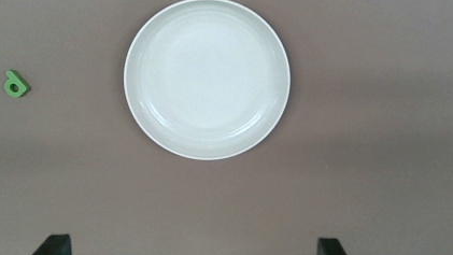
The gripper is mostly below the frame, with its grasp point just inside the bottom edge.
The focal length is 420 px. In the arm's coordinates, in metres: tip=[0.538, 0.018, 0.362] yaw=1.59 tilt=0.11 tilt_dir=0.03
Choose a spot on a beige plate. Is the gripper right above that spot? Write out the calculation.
Beige plate: pixel (207, 79)
Going straight down, the gripper lands at: (213, 77)
Error right in the picture ≈ -0.008 m
Error up in the picture ≈ -0.001 m
Picture right, in the arm's axes = (cos(yaw), sin(yaw)) = (cos(1.59), sin(1.59)) = (-0.019, 1.000)
Picture up, in the arm's axes = (-sin(yaw), cos(yaw)) = (-1.000, -0.019)
Move = error right · picture right + error up · picture up = -0.008 · (-0.019, 1.000) + (-0.001) · (-1.000, -0.019) = (0.001, -0.008) m
Target = tip + move = (0.538, 0.018) + (0.001, -0.008) = (0.539, 0.010) m
Distance to move = √(0.001² + (-0.008)²) = 0.008 m
Lined up (within 0.02 m)? 0.008 < 0.02, so yes
